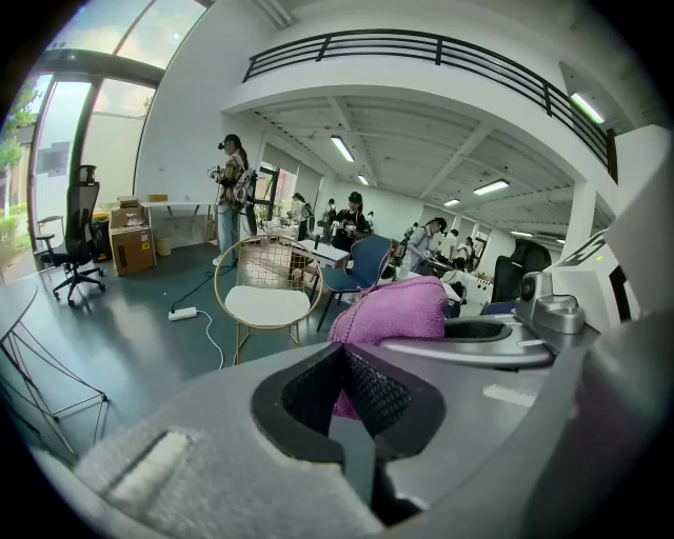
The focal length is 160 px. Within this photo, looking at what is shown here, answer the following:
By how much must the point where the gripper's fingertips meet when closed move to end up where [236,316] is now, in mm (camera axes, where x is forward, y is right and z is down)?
(454, -430, 146)

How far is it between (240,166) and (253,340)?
1777 mm

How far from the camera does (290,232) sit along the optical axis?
439.0 centimetres

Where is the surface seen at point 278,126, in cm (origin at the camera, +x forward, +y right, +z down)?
(272.3, -138.0, -314.6)

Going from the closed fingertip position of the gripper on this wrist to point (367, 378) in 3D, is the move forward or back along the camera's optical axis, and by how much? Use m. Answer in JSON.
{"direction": "back", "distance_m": 0.035}

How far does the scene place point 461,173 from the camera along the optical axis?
2.688 metres

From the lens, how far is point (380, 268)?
1167mm

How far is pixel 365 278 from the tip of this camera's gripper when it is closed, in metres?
1.260

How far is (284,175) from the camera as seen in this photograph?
4.084 metres

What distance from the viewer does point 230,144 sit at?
1289 millimetres

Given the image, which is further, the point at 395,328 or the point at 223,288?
the point at 223,288

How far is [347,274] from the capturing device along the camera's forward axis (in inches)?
55.19

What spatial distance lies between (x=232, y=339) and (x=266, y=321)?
1.945 ft

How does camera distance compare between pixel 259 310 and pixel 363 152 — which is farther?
pixel 363 152

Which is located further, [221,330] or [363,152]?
[363,152]

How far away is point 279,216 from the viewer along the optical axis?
180.28 inches

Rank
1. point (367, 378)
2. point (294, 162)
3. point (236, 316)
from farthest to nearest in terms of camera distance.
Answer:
point (294, 162)
point (236, 316)
point (367, 378)

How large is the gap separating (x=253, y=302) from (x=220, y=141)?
3.085 meters

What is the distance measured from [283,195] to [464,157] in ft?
14.722

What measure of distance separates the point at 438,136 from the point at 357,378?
3.082 metres

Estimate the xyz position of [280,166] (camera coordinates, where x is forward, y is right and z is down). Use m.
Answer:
(3.749, -1.623, -2.740)

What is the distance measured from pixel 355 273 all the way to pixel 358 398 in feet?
4.566

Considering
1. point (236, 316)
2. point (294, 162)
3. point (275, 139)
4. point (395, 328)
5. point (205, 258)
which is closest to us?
point (395, 328)

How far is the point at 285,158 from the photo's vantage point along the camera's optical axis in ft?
12.335

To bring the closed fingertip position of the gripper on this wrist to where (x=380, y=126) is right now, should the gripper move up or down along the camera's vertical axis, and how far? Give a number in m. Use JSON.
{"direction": "up", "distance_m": 2.386}

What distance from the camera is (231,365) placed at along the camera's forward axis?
2.446 ft

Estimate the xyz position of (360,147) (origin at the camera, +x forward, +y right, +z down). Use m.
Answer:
(3.047, 0.452, -2.678)
